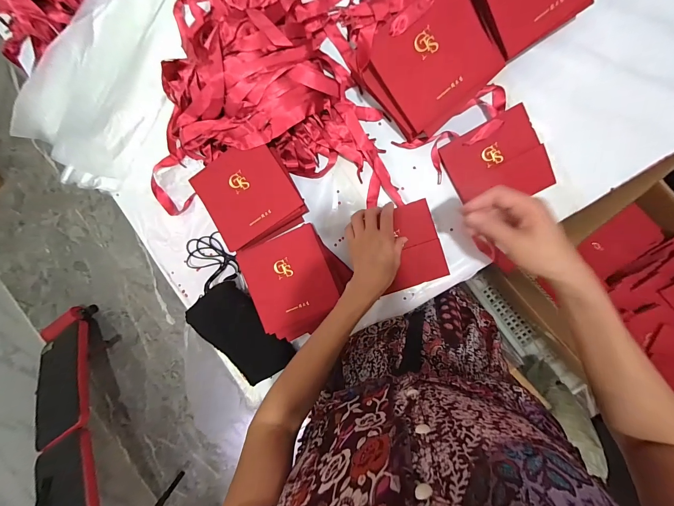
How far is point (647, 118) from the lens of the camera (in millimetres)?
443

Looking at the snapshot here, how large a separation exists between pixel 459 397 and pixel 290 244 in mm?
310

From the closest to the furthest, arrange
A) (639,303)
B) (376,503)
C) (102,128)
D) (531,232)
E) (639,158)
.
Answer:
(376,503), (531,232), (639,158), (102,128), (639,303)

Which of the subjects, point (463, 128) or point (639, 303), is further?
point (639, 303)

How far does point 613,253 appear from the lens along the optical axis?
2.434ft

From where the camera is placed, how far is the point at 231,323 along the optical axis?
1.826 ft

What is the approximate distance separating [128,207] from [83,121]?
0.504 feet

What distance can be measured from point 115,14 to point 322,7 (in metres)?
0.328

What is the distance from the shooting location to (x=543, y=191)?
1.643ft

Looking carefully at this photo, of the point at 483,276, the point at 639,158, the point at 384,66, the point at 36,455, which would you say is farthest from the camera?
the point at 36,455

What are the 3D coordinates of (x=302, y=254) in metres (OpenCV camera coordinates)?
(-0.056, 0.002, 0.483)

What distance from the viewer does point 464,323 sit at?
51.3 cm

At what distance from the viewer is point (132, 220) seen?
57.9cm

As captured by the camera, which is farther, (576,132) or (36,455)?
(36,455)

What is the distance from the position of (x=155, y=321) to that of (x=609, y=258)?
1776 millimetres

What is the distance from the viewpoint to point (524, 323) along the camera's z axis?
0.925 meters

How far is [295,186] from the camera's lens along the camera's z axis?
1.757ft

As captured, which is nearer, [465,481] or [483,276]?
[465,481]

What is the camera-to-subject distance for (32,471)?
1214 millimetres

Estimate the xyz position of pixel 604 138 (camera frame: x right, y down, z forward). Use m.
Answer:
(0.407, -0.173, 0.459)

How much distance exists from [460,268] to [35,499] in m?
1.825

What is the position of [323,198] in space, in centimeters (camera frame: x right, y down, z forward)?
(-2.3, -9.6, 53.1)

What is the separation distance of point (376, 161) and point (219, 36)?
291 mm
